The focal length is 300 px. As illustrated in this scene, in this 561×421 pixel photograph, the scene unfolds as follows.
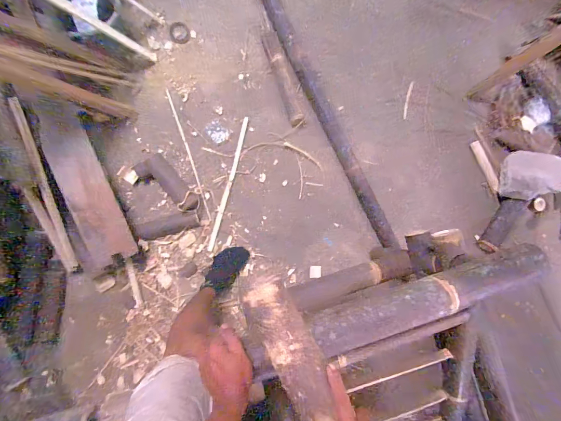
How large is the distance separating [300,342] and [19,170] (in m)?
0.995

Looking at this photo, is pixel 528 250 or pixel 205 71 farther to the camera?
pixel 528 250

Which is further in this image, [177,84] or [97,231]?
[177,84]

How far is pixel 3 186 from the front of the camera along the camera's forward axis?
0.871 meters

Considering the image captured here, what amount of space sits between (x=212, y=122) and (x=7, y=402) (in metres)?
1.140

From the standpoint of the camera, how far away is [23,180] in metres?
0.913

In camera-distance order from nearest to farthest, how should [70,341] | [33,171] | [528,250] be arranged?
[33,171] → [70,341] → [528,250]

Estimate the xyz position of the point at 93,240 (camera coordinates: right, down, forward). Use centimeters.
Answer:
(-63.4, 10.3, 100.1)

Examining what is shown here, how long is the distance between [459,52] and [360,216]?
2.860ft

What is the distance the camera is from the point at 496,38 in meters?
1.253

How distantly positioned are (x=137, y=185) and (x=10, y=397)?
776 millimetres

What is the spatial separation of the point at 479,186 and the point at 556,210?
0.379 meters

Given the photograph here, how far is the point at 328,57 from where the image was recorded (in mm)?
1222

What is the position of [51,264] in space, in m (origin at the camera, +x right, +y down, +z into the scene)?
(-0.802, 0.190, 1.034)

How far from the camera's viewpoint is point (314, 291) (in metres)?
1.152

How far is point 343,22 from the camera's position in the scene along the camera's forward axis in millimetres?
1186

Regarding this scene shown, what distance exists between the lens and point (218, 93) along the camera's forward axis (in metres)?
1.163

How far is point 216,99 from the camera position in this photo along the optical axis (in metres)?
1.160

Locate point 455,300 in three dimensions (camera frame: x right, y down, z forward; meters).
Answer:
(0.338, 0.174, 0.570)

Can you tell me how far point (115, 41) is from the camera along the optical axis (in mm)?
1023

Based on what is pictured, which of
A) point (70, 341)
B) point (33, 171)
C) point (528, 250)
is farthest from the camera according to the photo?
point (528, 250)

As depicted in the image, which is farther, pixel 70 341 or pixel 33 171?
pixel 70 341

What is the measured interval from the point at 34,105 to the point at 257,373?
1.016m
